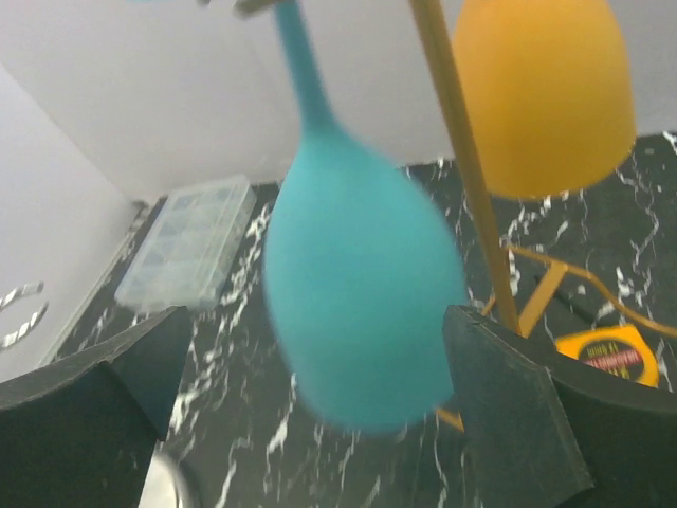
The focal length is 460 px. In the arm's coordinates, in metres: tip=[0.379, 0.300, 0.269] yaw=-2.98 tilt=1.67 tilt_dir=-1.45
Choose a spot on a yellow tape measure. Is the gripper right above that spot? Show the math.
Yellow tape measure: at (611, 348)
Spot straight below the gripper: (330, 358)
Gap right in the picture ≈ 0.139 m
Gap up in the picture ≈ 0.092 m
Picture right, in the arm's axes = (cos(yaw), sin(yaw)) = (cos(-2.98), sin(-2.98)) = (-0.987, -0.161)
Picture up, in the arm's axes = (-sin(yaw), cos(yaw)) = (0.161, -0.987)
Move = gap right × picture right + gap up × picture up = 0.139 × (-0.987, -0.161) + 0.092 × (0.161, -0.987) = (-0.122, -0.113) m
New position = tip + move = (0.379, 0.300) + (-0.122, -0.113) = (0.257, 0.187) m
Length of the move = √((-0.122)² + (-0.113)²) = 0.166 m
Lined up (within 0.02 m)? 0.166 ≥ 0.02, so no
